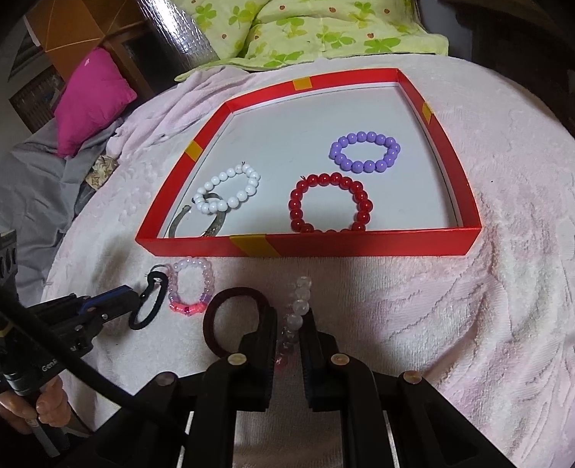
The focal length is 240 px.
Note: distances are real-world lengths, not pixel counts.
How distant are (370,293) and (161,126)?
0.59 metres

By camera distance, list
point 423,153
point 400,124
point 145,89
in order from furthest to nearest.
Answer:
point 145,89 > point 400,124 > point 423,153

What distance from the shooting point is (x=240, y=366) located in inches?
2.76

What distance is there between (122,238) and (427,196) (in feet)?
1.16

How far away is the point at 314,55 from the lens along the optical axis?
0.47 meters

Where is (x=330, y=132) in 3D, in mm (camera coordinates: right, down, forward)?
(44, -104, 224)

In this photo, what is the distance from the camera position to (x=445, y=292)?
11.3 cm

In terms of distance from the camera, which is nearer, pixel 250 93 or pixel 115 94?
pixel 250 93

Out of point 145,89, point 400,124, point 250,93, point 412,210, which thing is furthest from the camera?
point 145,89

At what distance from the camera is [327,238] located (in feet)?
0.43

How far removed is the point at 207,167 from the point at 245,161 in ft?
0.19

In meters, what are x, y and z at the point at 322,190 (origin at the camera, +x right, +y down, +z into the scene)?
(0.027, -0.034, 0.180)

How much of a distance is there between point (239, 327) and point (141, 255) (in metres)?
0.17

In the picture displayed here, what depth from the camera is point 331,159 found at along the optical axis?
0.650ft

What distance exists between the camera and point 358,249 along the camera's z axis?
136mm

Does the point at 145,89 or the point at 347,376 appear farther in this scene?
the point at 145,89

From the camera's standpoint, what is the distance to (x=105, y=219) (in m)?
0.33

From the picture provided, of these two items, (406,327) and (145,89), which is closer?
(406,327)

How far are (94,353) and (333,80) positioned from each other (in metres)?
0.46

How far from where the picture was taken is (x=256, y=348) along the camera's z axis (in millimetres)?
83

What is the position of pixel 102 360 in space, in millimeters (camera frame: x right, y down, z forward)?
(-198, 129, 164)

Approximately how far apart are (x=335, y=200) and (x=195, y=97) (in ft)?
1.55

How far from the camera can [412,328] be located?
108mm
